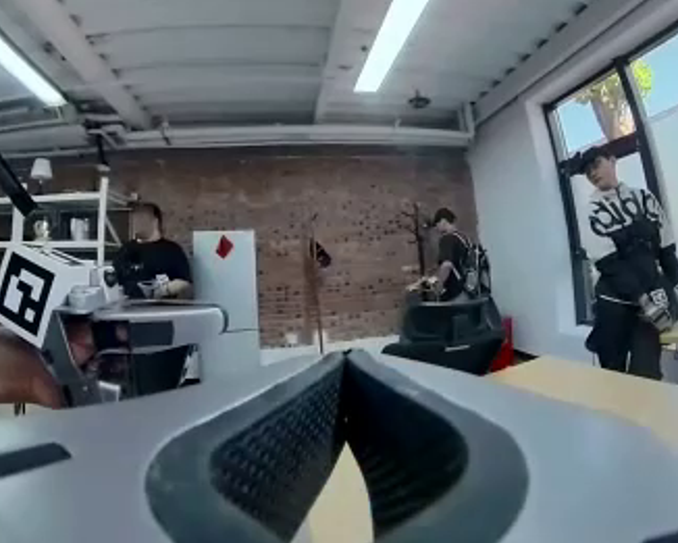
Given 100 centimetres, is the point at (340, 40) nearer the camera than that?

no

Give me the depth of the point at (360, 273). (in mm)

3759 millimetres

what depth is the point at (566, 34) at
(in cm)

181.4 centimetres

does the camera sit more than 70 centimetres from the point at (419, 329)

yes

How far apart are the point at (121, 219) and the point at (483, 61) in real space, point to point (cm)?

434.7 centimetres

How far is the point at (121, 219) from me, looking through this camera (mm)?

3238 millimetres

